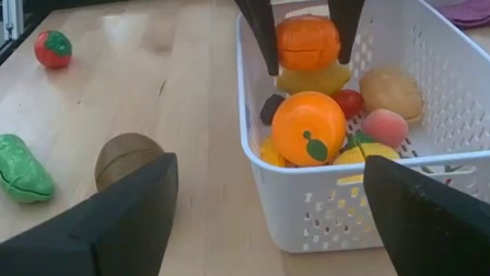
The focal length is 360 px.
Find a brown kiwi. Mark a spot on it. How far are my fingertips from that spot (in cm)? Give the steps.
Where the fingertips would meet: at (275, 176), depth ≈ 10.9 cm
Brown kiwi: at (129, 150), depth ≈ 23.9 cm
Ahead = object depth - fingertip depth = 23.9 - 10.9 = 13.0 cm
Right of the fingertips ≈ -8.5 cm
Down from the fingertips ≈ 0.5 cm
Total distance = sqrt(ahead^2 + right^2 + down^2) = sqrt(13.0^2 + (-8.5)^2 + 0.5^2) = 15.5 cm
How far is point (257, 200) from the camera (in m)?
0.253
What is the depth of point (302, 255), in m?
0.214
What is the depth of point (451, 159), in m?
0.155
